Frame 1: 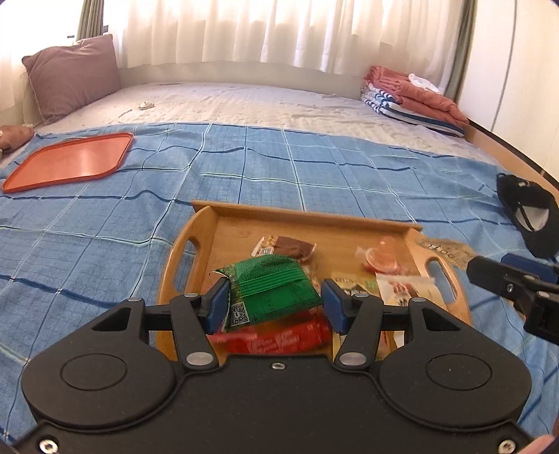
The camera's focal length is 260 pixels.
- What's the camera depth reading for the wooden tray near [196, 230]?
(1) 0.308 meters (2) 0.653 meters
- 1
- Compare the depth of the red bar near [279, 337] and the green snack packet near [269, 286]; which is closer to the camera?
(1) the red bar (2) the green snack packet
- 2
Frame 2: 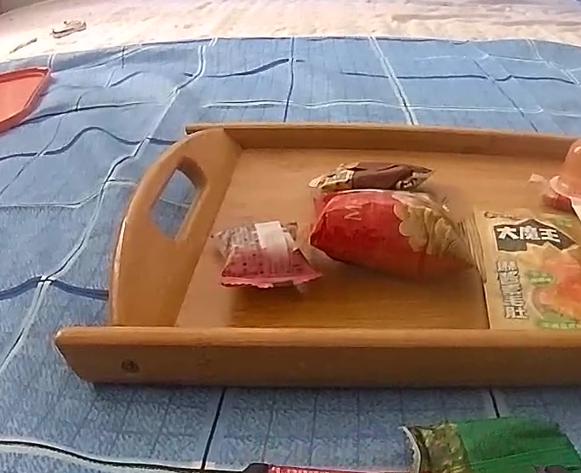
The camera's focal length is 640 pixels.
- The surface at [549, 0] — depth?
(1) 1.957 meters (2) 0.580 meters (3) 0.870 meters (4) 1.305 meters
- 4
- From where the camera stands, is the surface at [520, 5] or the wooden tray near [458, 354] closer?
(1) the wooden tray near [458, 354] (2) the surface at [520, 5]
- 1
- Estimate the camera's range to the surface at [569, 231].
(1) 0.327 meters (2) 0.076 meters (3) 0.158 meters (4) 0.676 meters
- 1
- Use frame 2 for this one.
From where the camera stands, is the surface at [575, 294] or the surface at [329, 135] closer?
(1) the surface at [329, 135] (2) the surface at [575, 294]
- 2
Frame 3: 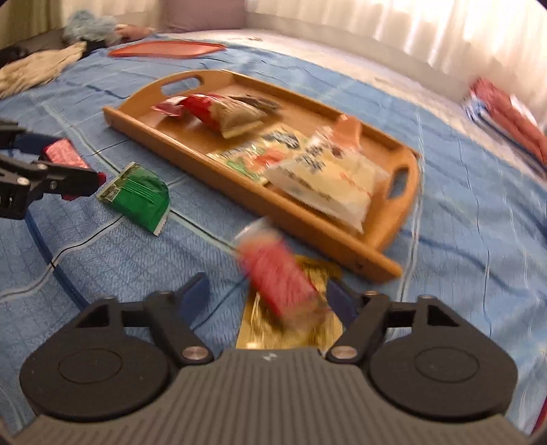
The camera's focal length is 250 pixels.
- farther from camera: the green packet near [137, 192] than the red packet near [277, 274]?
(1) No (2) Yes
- 2
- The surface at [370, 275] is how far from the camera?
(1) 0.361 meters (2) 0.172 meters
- 2
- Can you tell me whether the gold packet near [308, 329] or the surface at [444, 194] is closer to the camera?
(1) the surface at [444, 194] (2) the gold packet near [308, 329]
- 2
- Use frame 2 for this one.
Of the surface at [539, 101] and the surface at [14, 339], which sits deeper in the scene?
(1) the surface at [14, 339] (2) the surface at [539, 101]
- 2
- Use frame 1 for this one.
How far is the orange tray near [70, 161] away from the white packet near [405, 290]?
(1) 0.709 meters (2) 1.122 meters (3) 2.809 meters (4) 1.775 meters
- 1
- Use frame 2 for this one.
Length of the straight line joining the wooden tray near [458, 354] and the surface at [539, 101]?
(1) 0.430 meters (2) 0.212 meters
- 1
